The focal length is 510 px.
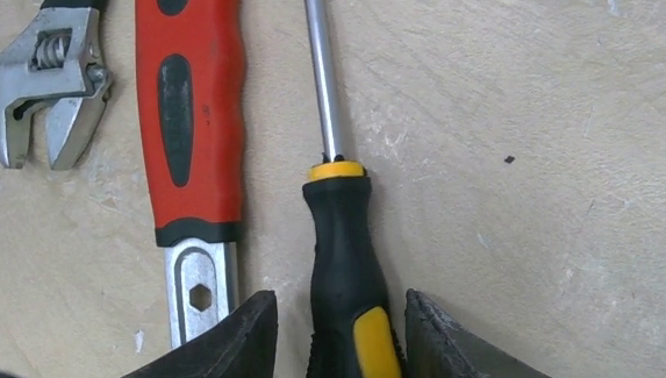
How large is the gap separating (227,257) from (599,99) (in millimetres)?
118

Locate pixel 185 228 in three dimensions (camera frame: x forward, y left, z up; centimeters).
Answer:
(15.9, 4.6, -1.3)

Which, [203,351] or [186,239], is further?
[186,239]

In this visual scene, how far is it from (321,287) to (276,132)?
0.183 feet

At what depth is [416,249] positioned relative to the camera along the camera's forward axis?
0.151m

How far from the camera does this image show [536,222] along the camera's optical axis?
0.465 ft

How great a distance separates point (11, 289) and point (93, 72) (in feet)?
0.302

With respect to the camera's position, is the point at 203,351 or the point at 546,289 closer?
the point at 203,351

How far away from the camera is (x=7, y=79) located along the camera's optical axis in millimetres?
184

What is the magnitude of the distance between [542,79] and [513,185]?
0.102ft

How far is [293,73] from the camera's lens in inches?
6.53

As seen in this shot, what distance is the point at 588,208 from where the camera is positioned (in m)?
0.138

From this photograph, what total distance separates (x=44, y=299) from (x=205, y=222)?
84mm

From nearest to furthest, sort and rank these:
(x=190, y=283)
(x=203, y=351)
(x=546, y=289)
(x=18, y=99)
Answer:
(x=203, y=351)
(x=546, y=289)
(x=190, y=283)
(x=18, y=99)

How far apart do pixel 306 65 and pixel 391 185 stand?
0.048 m

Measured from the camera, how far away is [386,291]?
14.2 centimetres

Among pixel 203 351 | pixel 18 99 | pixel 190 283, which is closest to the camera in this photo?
pixel 203 351

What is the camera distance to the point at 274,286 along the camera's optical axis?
164 millimetres

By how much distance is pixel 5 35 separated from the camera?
202 mm

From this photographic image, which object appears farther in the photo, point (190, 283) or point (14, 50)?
point (14, 50)

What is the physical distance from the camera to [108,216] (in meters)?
0.184

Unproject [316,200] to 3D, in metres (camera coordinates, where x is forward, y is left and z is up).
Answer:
(0.145, 0.005, -0.003)

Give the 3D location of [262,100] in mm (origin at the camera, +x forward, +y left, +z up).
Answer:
(168, 23, 29)
